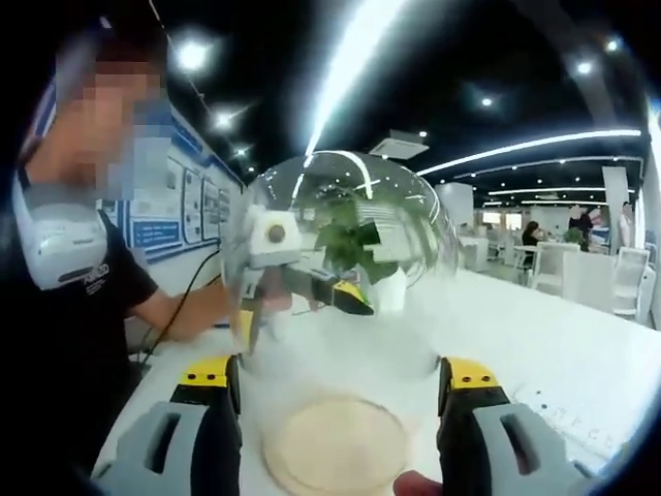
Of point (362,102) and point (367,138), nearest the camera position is point (362,102).
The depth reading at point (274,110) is 9 ft.
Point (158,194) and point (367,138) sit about 11 ft from each other.
